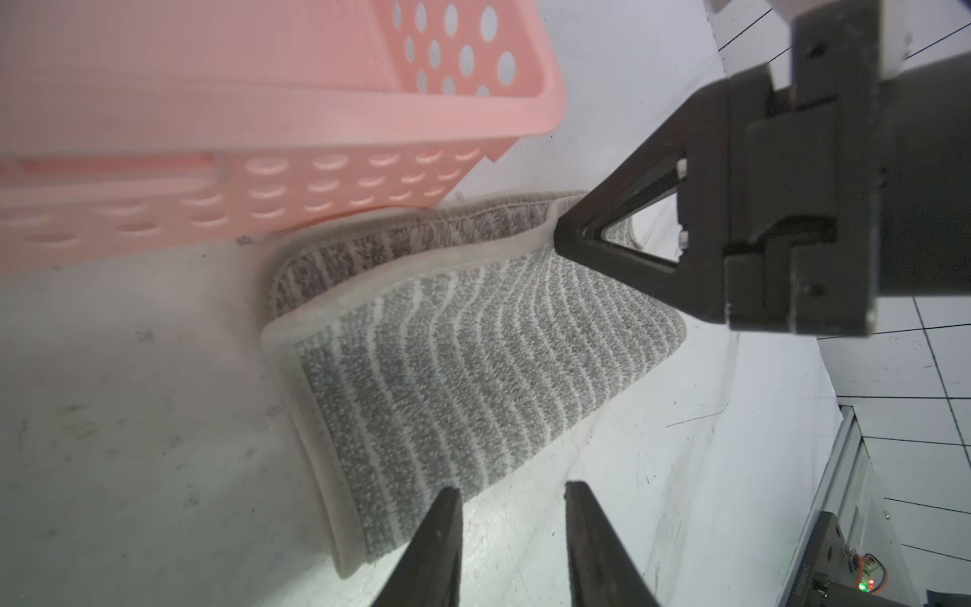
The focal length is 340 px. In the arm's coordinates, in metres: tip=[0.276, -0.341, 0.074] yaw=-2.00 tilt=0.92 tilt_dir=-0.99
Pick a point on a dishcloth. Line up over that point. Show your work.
Dishcloth: at (473, 368)
Where the gripper would land: (498, 496)
Error right in the image ≈ 0.017 m, ignoring height (the point only appears left of the landing spot because of the viewpoint)
Error up in the image ≈ 0.037 m
Image right, in the arm's axes = (cos(yaw), sin(yaw)) = (cos(-2.00), sin(-2.00)) = (-0.416, -0.909)
Image up, in the arm's axes = (-sin(yaw), cos(yaw)) = (0.909, -0.416)
Move = error right * image right + error up * image up = 0.017 * (-0.416, -0.909) + 0.037 * (0.909, -0.416) = (0.027, -0.031) m
New position = tip + move = (0.276, -0.341) + (0.027, -0.031) = (0.303, -0.372) m
Distance to move = sqrt(0.027^2 + (-0.031)^2) = 0.041 m
Lined up before the move (within 0.02 m)? 0.041 >= 0.02, so no
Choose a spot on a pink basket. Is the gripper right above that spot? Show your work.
Pink basket: at (262, 126)
Where the gripper would land: (498, 496)
Error right in the image ≈ -0.066 m
Error up in the image ≈ 0.069 m
Image right, in the arm's axes = (cos(yaw), sin(yaw)) = (cos(-2.00), sin(-2.00)) = (-0.416, -0.909)
Image up, in the arm's axes = (-sin(yaw), cos(yaw)) = (0.909, -0.416)
Move = error right * image right + error up * image up = -0.066 * (-0.416, -0.909) + 0.069 * (0.909, -0.416) = (0.090, 0.031) m
New position = tip + move = (0.276, -0.341) + (0.090, 0.031) = (0.366, -0.310) m
Distance to move = sqrt(0.090^2 + 0.031^2) = 0.095 m
Lined up (within 0.02 m)? 0.095 >= 0.02, so no
